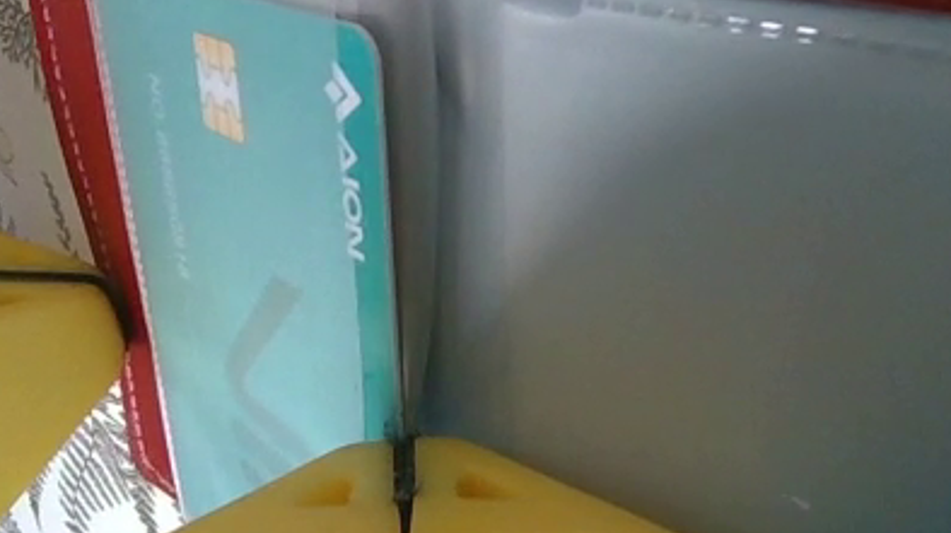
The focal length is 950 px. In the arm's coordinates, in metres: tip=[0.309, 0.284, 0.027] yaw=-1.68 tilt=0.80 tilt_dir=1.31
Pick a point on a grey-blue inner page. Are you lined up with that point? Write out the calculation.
Grey-blue inner page: at (773, 276)
Where the gripper would land if lowered vertically: (454, 452)
Error right in the picture ≈ 0.031 m
Error up in the picture ≈ 0.032 m
Picture right, in the arm's axes = (cos(yaw), sin(yaw)) = (cos(-1.68), sin(-1.68)) = (-0.109, -0.994)
Picture up, in the arm's axes = (-sin(yaw), cos(yaw)) = (0.994, -0.109)
Move = error right * picture right + error up * picture up = 0.031 * (-0.109, -0.994) + 0.032 * (0.994, -0.109) = (0.028, -0.034) m
Goal = tip + move = (0.309, 0.284) + (0.028, -0.034) = (0.337, 0.250) m
Distance to move = sqrt(0.028^2 + (-0.034)^2) = 0.044 m
Lined up (within 0.02 m)? 0.044 >= 0.02, so no
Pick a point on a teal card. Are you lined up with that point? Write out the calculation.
Teal card: at (249, 252)
Where the gripper would land if lowered vertically: (454, 452)
Error right in the picture ≈ -0.025 m
Error up in the picture ≈ 0.017 m
Picture right, in the arm's axes = (cos(yaw), sin(yaw)) = (cos(-1.68), sin(-1.68)) = (-0.109, -0.994)
Picture up, in the arm's axes = (-sin(yaw), cos(yaw)) = (0.994, -0.109)
Move = error right * picture right + error up * picture up = -0.025 * (-0.109, -0.994) + 0.017 * (0.994, -0.109) = (0.020, 0.023) m
Goal = tip + move = (0.309, 0.284) + (0.020, 0.023) = (0.329, 0.307) m
Distance to move = sqrt(0.020^2 + 0.023^2) = 0.030 m
Lined up (within 0.02 m)? 0.030 >= 0.02, so no
